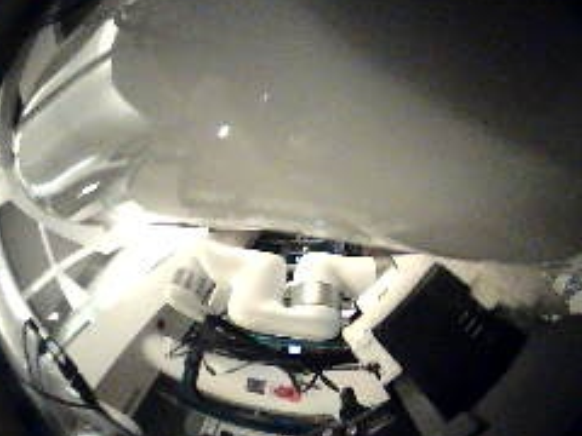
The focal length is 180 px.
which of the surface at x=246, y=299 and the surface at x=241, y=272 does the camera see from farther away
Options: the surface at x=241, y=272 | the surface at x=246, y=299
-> the surface at x=241, y=272
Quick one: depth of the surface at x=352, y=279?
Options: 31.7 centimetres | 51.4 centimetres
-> 31.7 centimetres
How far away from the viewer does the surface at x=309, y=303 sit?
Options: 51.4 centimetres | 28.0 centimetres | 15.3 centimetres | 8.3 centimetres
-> 28.0 centimetres
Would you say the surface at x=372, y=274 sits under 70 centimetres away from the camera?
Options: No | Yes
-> Yes
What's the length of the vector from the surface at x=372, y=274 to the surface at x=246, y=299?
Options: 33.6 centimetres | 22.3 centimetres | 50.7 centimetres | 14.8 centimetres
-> 22.3 centimetres
